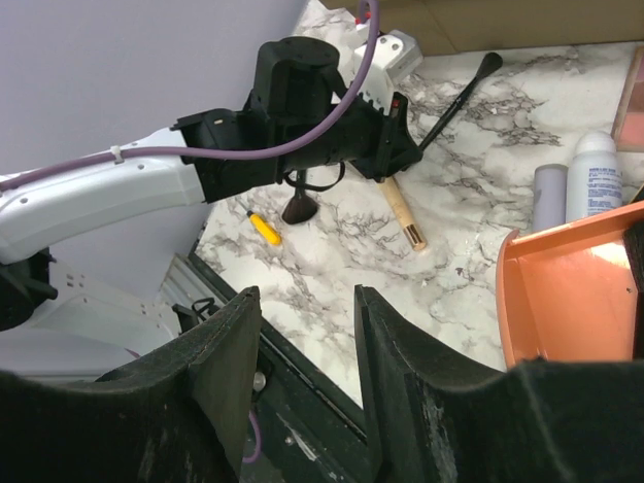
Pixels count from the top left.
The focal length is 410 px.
Prompt: depth of point (95, 369) relative to the cream-and-orange pouch seen at (569, 291), how much more
(in cm) A rough figure will do. Just the number.
Response: 60

Prompt: Looking at this photo, what's the depth of point (69, 288), in cm? A rough figure will do. Just the number.
Response: 42

Prompt: Tell me how much more distant point (107, 318) is than point (247, 166). (in cm) A rough figure will do. Just the number.
Response: 9

Prompt: Distance of point (370, 100) from the lens, in cm? A rough figure will do. Just the number.
Response: 43

Prompt: What distance is there between point (52, 297) and the cream-and-orange pouch seen at (569, 291), in cm? A rough figure will do. Just the number.
Response: 44

Prompt: Please compare point (375, 334) and point (52, 297) and say which is nearer to the camera.
Response: point (375, 334)

